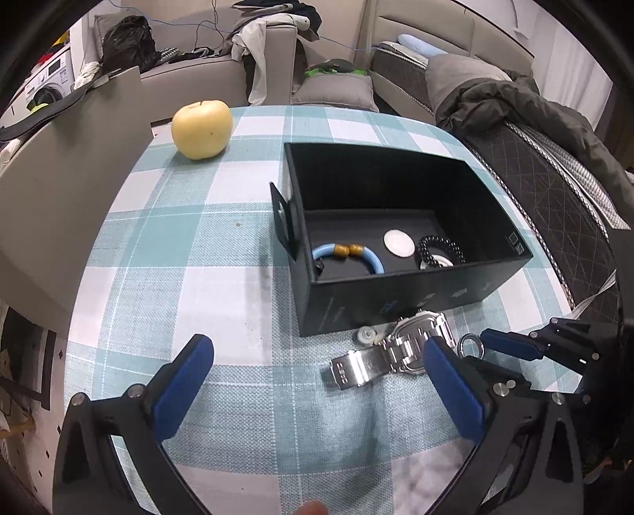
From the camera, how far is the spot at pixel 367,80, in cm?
115.0 cm

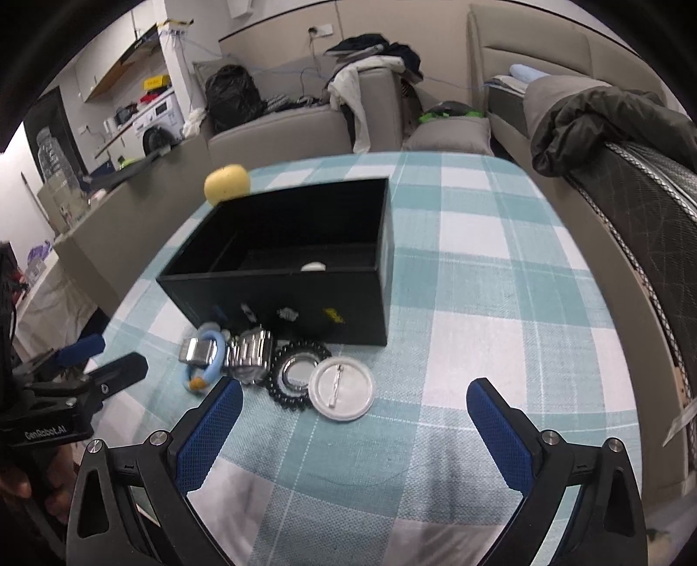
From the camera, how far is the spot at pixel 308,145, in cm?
122.2 cm

